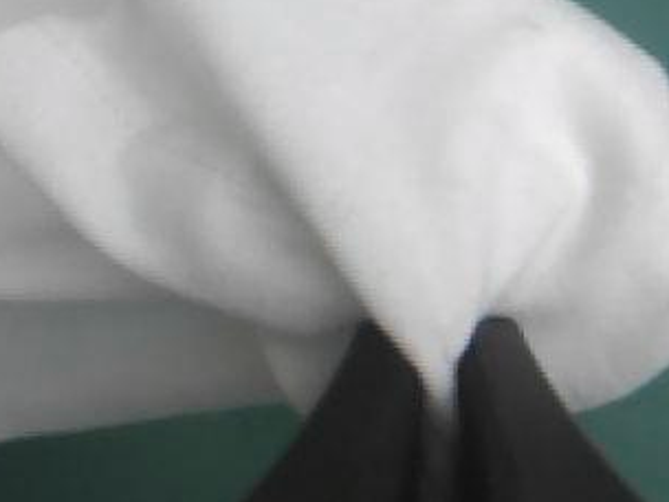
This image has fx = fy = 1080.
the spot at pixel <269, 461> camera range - 282 millimeters
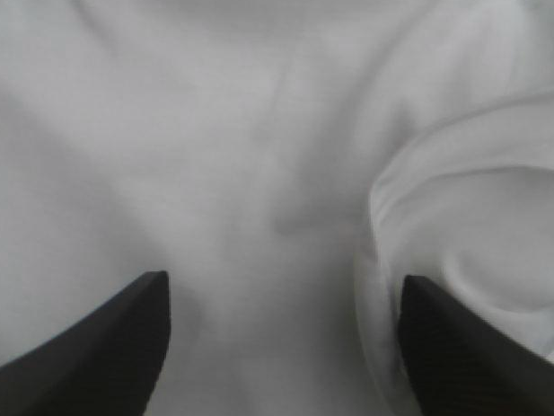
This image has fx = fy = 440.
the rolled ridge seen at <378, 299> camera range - 140 millimeters
